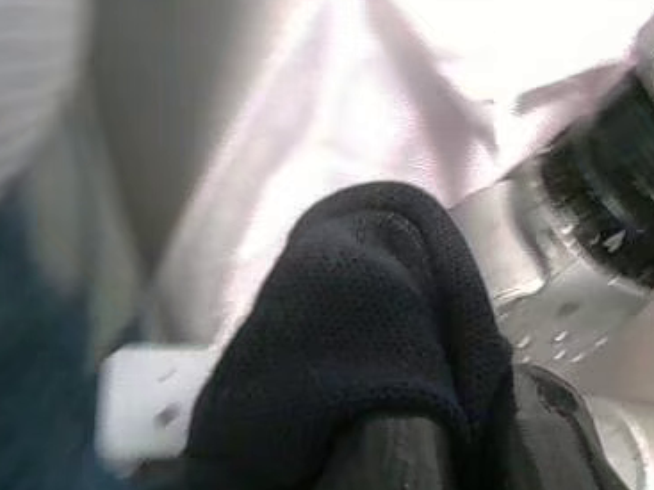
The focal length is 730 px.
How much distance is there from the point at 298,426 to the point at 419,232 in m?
0.030

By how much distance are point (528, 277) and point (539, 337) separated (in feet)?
0.069

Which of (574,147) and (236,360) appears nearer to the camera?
(236,360)

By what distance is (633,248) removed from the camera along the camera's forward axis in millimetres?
178

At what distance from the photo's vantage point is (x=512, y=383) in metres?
0.081

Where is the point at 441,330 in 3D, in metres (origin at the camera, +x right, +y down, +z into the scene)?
(0.013, 0.010, 0.083)

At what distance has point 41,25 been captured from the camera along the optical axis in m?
0.230

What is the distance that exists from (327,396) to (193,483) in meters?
0.028

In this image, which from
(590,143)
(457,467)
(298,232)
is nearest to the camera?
(457,467)

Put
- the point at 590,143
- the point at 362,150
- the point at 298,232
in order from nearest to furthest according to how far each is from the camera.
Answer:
the point at 298,232 < the point at 590,143 < the point at 362,150

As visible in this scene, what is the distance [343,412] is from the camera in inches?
2.89

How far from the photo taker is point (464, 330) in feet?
0.274

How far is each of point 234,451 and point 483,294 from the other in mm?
35

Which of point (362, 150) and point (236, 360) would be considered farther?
point (362, 150)

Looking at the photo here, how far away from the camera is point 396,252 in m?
0.088

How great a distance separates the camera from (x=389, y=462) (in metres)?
0.066

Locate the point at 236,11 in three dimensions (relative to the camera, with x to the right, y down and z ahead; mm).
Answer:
(-50, -130, 428)

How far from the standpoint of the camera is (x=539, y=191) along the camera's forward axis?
189 mm

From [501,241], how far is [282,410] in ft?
0.416

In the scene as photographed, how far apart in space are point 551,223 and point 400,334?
0.390 feet

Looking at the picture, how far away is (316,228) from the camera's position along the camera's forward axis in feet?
0.306

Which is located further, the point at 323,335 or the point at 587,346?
the point at 587,346

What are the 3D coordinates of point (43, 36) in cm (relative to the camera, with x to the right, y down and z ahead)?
(-8.5, -6.3, 23.5)
